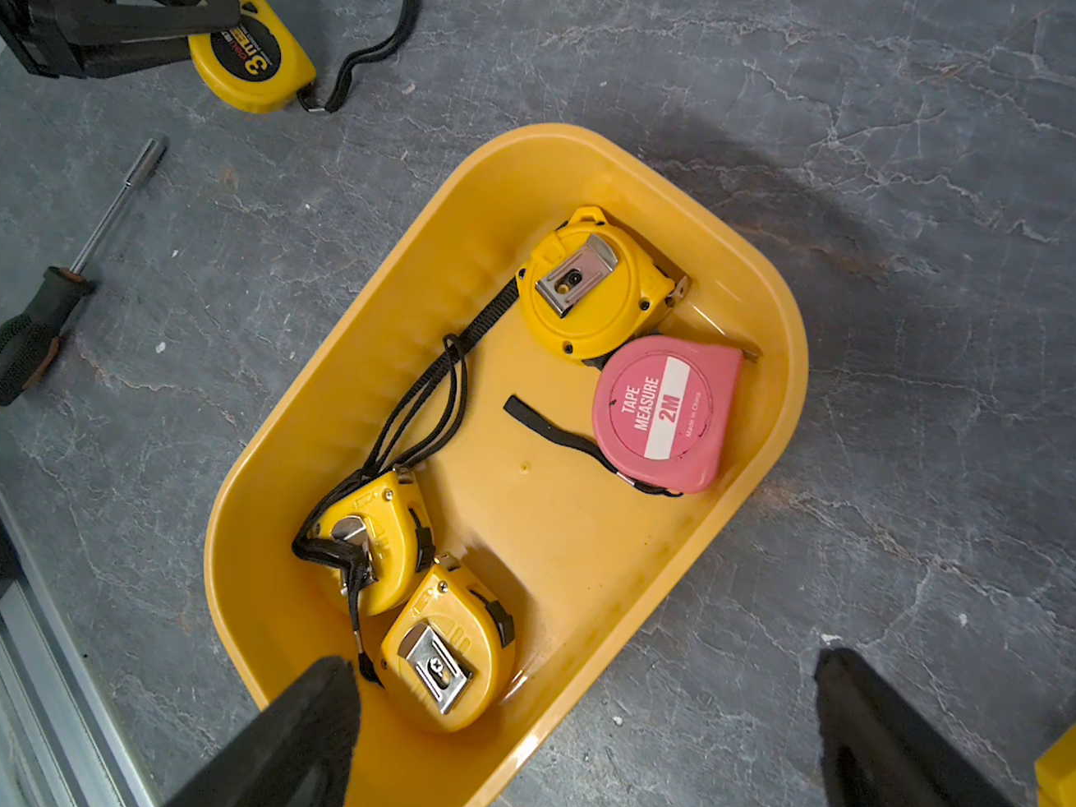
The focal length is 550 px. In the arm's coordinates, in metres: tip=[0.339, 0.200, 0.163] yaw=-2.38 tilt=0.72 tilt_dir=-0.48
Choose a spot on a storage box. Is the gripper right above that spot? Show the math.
Storage box: at (555, 523)
Spot straight below the gripper: (658, 613)
Offset right in the image ≈ -0.056 m
Offset up in the image ≈ 0.025 m
Image right, in the arm's axes = (cos(yaw), sin(yaw)) = (cos(-2.38), sin(-2.38)) = (-0.724, -0.690)
Image up, in the arm's axes = (-sin(yaw), cos(yaw)) = (0.690, -0.724)
Move = offset right × image right + offset up × image up = -0.056 × (-0.724, -0.690) + 0.025 × (0.690, -0.724) = (0.058, 0.021) m
Target = tip + move = (0.339, 0.200) + (0.058, 0.021) = (0.397, 0.221) m
Length of the move = √(0.058² + 0.021²) = 0.062 m
Lined up (within 0.02 m)? 0.062 ≥ 0.02, so no
